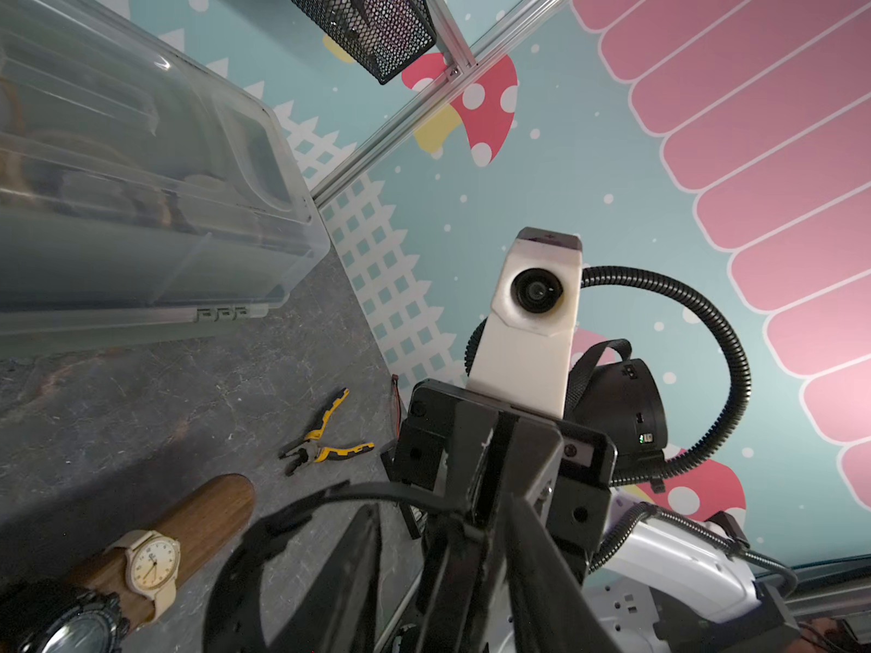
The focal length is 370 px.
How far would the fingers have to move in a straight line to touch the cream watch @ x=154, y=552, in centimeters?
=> Approximately 28.1 centimeters.
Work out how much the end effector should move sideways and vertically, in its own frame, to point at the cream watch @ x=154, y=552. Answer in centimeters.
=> 20.3 centimeters to the left / 16.8 centimeters down.
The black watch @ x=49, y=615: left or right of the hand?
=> Left.
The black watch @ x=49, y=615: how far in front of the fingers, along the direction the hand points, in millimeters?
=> Approximately 49 millimeters.
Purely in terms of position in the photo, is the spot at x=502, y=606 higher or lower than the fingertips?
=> Lower.
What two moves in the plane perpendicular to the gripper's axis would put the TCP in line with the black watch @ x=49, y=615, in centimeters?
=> 21.7 centimeters to the left / 14.2 centimeters down.
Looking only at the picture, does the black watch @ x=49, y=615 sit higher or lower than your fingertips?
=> Lower.
